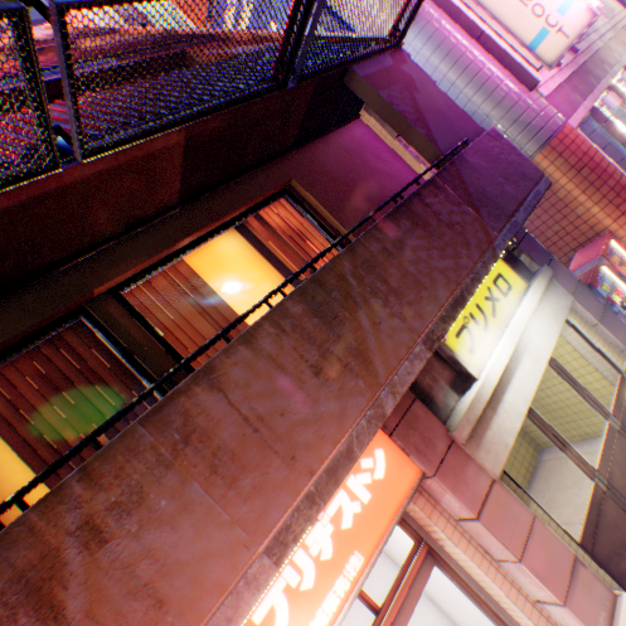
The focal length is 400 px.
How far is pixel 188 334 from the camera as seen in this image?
4.61m

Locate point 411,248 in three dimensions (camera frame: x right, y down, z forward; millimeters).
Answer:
(1002, -656, 3976)

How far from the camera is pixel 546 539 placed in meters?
4.13

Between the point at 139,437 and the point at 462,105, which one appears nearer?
the point at 139,437

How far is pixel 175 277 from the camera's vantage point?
4.84 meters

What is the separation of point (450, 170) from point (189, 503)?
4.44 metres

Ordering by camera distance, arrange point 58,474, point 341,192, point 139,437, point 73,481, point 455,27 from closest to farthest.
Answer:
point 73,481, point 139,437, point 58,474, point 341,192, point 455,27

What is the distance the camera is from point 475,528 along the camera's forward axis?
4.10m

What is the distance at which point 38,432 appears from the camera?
3800mm

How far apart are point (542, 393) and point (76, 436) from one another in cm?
756

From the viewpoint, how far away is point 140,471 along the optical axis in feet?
7.96

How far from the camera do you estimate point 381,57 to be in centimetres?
567

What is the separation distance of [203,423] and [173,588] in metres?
0.85

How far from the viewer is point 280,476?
2654mm

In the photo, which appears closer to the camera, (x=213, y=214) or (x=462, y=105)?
(x=213, y=214)

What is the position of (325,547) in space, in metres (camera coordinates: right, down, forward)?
(0.12, 1.98, 3.51)

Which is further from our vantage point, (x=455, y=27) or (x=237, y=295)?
(x=455, y=27)

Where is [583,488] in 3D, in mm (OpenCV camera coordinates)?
(4681, 3006, 6720)

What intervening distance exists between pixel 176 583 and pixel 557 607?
3921 millimetres

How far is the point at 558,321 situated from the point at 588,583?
321cm

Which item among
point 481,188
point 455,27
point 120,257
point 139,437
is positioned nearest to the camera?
point 139,437

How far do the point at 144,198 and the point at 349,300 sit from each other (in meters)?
2.44

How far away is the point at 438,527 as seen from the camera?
419cm
